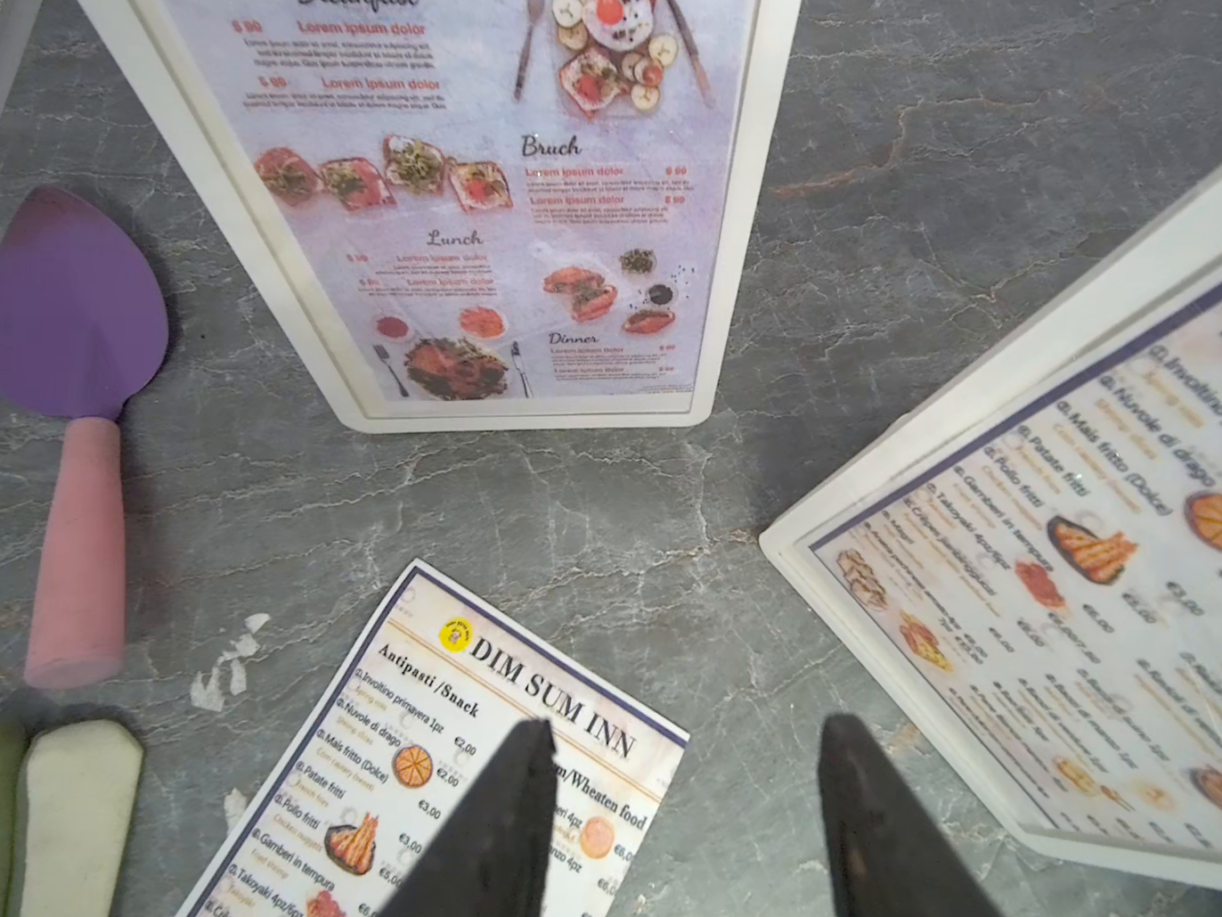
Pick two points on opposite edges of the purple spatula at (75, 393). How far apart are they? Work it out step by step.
True size ≈ 20.6 cm
Endpoints: (75, 196), (75, 686)
Size in the image = 686 − 196 = 490 px
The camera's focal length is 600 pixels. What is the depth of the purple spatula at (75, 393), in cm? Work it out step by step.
Depth = focal length × true size ÷ size in the image = 600 × 20.6 ÷ 490 = 25.2 cm
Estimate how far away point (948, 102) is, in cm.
37.8
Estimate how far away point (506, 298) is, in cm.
21.9
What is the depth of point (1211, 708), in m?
0.163
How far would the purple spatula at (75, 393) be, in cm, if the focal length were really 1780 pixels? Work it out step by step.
Depth = focal length × true size ÷ size in the image = 1780 × 20.6 ÷ 490 = 74.8 cm
